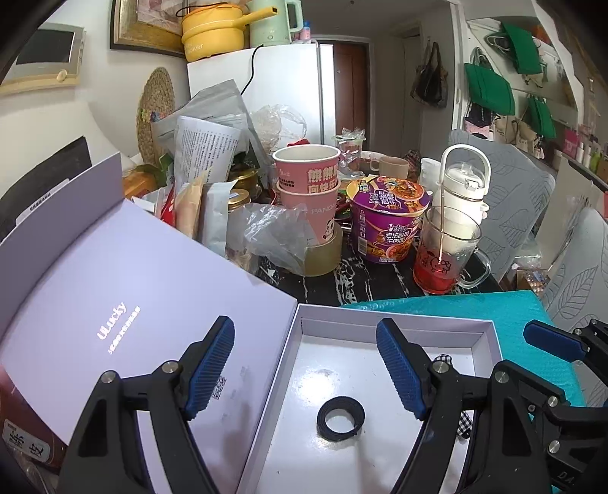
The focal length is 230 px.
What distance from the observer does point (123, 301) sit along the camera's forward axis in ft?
0.46

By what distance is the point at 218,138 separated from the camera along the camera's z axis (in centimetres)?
30.4

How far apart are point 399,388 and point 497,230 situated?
0.64 meters

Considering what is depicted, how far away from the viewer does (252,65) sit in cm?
55.9

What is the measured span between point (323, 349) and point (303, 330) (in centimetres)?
3.1

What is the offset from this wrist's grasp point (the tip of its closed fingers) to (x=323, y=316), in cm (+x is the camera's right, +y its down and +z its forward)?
(2.2, 2.6, 10.1)

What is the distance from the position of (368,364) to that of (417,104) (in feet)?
8.53

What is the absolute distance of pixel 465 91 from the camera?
3.370 ft

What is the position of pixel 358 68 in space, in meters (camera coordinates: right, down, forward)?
(0.846, -2.872, 2.616)

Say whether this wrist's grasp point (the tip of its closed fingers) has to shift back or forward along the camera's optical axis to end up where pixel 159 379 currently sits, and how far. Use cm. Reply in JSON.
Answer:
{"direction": "back", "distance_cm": 6.8}

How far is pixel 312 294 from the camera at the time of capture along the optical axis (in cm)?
32.7

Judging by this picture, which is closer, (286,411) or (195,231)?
(286,411)

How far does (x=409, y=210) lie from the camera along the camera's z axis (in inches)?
11.52

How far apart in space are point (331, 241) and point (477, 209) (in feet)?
0.83

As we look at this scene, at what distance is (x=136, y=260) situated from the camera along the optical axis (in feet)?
0.54

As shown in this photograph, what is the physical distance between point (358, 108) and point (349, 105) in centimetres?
14.1

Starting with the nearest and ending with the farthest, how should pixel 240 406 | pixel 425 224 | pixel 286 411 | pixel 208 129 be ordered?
pixel 240 406 < pixel 286 411 < pixel 425 224 < pixel 208 129

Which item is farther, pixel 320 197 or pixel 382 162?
pixel 382 162

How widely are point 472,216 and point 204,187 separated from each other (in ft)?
1.31

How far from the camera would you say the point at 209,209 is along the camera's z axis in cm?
24.8

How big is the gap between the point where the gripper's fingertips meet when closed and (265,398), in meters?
0.08

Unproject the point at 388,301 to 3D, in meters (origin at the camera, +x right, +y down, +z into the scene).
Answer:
(0.115, 0.061, 0.296)

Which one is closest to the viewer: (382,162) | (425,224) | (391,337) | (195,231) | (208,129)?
(391,337)

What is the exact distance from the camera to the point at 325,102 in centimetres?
68.4

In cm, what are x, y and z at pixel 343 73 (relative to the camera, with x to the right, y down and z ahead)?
(62.5, -279.0, 269.3)

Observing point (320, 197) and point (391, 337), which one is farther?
point (320, 197)

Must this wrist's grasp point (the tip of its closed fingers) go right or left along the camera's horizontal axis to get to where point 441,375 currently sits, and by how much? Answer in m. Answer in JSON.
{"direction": "right", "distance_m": 0.050}
